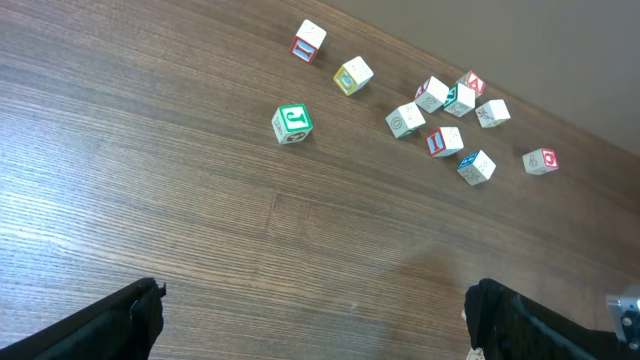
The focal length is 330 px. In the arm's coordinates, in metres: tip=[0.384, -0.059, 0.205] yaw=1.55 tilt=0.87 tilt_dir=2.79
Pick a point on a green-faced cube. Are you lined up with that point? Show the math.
Green-faced cube: at (292, 119)
Going straight down, the gripper lands at: (229, 297)
Offset right in the image ≈ 0.040 m
Offset up in the image ≈ 0.171 m
Image right, in the arm's axes = (cos(yaw), sin(yaw)) = (cos(1.55), sin(1.55)) = (0.021, 1.000)
Image up, in the arm's axes = (-sin(yaw), cos(yaw)) = (-1.000, 0.021)
Move = offset right · image right + offset up · image up = 0.040 · (0.021, 1.000) + 0.171 · (-1.000, 0.021) = (-0.170, 0.044) m
Goal = tip + move = (0.384, -0.059) + (-0.170, 0.044) = (0.214, -0.015) m
Length of the move = √((-0.170)² + 0.044²) = 0.176 m
Lined up (within 0.02 m)? 0.176 ≥ 0.02, so no
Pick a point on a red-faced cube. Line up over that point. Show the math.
Red-faced cube: at (310, 36)
Going straight down, the gripper lands at: (229, 297)
Offset right in the image ≈ 0.057 m
Offset up in the image ≈ 0.283 m
Image right, in the arm's axes = (cos(yaw), sin(yaw)) = (cos(1.55), sin(1.55)) = (0.021, 1.000)
Image up, in the arm's axes = (-sin(yaw), cos(yaw)) = (-1.000, 0.021)
Move = offset right · image right + offset up · image up = 0.057 · (0.021, 1.000) + 0.283 · (-1.000, 0.021) = (-0.282, 0.063) m
Goal = tip + move = (0.384, -0.059) + (-0.282, 0.063) = (0.102, 0.004) m
Length of the move = √((-0.282)² + 0.063²) = 0.289 m
Lined up before moving (within 0.02 m)? 0.289 ≥ 0.02, so no
